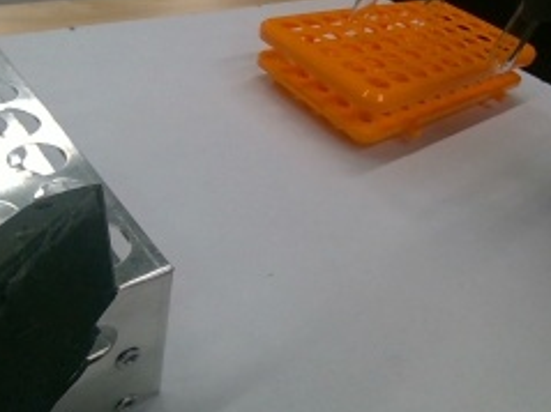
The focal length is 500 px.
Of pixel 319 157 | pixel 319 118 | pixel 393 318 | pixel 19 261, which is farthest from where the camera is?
pixel 319 118

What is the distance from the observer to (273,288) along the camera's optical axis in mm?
247

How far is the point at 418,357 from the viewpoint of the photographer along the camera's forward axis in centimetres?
23.1

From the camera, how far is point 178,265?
247 millimetres

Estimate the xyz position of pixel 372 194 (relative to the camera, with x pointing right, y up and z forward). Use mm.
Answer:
(62, 8, 318)

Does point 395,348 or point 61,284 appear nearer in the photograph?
point 61,284

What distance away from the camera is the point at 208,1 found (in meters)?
0.562

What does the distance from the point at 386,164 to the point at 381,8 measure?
184 millimetres

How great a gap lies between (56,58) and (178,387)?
27.4 centimetres

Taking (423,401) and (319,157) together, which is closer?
(423,401)

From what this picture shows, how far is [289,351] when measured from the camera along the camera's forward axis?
0.222 metres

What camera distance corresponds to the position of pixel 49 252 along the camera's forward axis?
0.246 ft

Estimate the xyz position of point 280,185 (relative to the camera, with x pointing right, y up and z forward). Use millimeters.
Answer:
(3, 13, 308)

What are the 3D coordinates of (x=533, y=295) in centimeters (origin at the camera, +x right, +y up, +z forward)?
(14.6, -5.1, 27.5)

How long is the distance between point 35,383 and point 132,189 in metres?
0.215

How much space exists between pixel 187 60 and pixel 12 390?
1.200 ft

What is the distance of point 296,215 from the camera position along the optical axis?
0.290 metres

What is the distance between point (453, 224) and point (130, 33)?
0.301 meters

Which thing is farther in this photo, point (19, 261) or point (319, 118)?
point (319, 118)

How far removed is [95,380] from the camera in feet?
0.537

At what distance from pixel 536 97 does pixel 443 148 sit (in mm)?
179

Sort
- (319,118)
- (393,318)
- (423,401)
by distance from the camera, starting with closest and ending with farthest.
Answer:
1. (423,401)
2. (393,318)
3. (319,118)

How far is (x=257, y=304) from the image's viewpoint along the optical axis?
0.238 m
